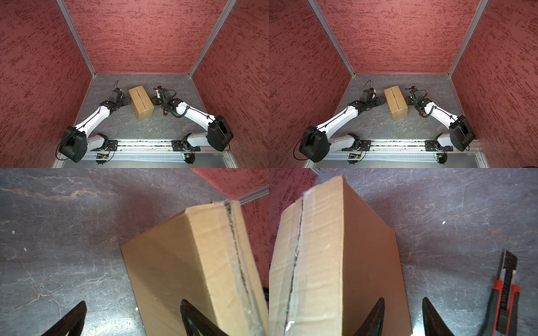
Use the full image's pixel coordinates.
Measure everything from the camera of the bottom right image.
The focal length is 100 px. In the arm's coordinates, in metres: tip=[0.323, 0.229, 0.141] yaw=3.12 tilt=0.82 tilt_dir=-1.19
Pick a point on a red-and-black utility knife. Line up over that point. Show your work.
Red-and-black utility knife: pixel (506, 291)
Spot straight below the gripper: (423, 289)
Error right in the image ~ 0.140 m
Error up in the image ~ 0.001 m
Image right, in the arm's axes = (cos(yaw), sin(yaw)) = (cos(3.12), sin(3.12)) = (-1.000, 0.022)
Image up, in the arm's axes = (-sin(yaw), cos(yaw)) = (-0.022, -1.000)
Move = error right * image right + error up * image up = 0.140 * (-1.000, 0.022) + 0.001 * (-0.022, -1.000) = (-0.140, 0.002) m
New position = tip + move = (0.323, 0.229) + (-0.140, 0.002) = (0.183, 0.231) m
Distance to move = sqrt((-0.140)**2 + 0.002**2) = 0.140 m
Lined up already (within 0.02 m)? 0.140 >= 0.02, so no
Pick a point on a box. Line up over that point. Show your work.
Box: pixel (327, 255)
Spot straight below the gripper: (423, 289)
Error right in the image ~ -0.059 m
Error up in the image ~ 0.043 m
Image right, in the arm's axes = (cos(yaw), sin(yaw)) = (cos(3.12), sin(3.12)) = (-1.000, 0.022)
Image up, in the arm's axes = (-sin(yaw), cos(yaw)) = (-0.022, -1.000)
Move = error right * image right + error up * image up = -0.059 * (-1.000, 0.022) + 0.043 * (-0.022, -1.000) = (0.058, -0.044) m
New position = tip + move = (0.323, 0.229) + (0.058, -0.044) = (0.381, 0.185) m
Distance to move = sqrt(0.058**2 + (-0.044)**2) = 0.073 m
Lined up already (within 0.02 m)? 0.073 >= 0.02, so no
